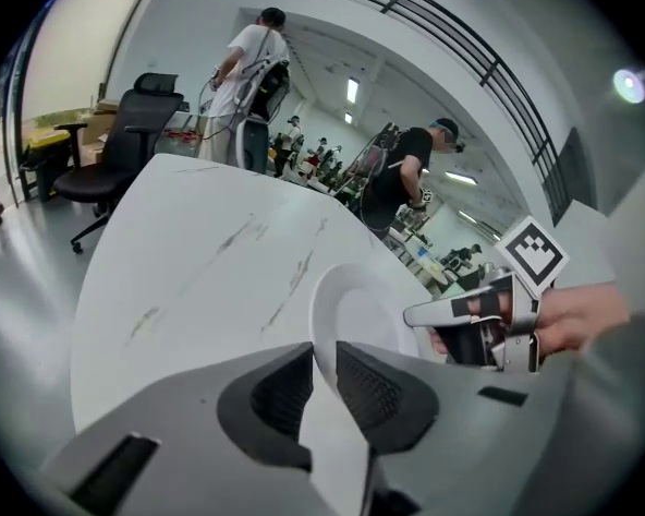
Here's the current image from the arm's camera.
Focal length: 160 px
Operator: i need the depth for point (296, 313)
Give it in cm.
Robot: 18.7cm
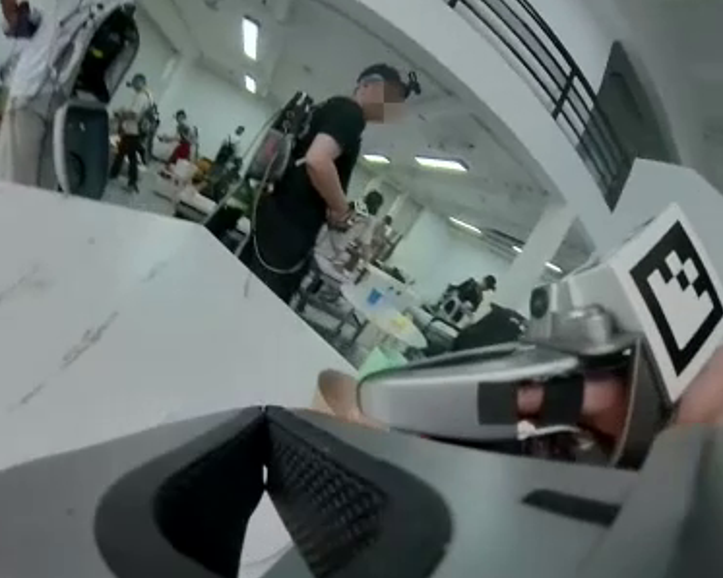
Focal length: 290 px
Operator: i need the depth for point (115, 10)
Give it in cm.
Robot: 51.7cm
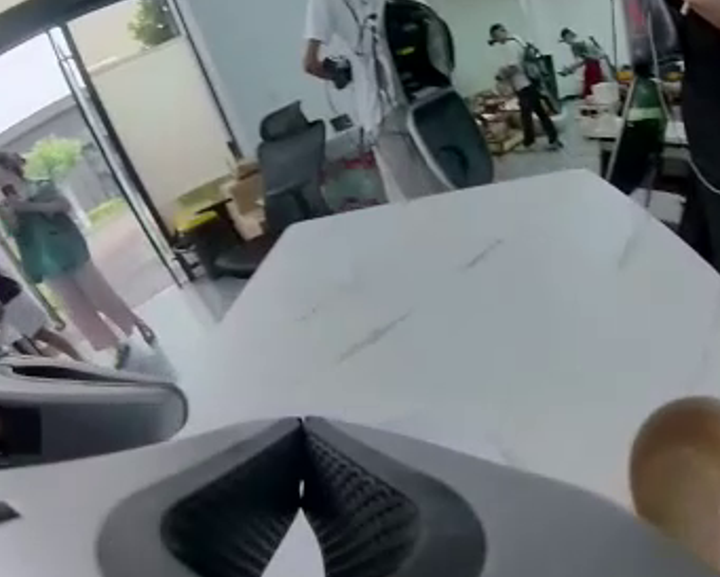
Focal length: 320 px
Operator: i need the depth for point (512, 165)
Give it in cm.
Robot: 339.9cm
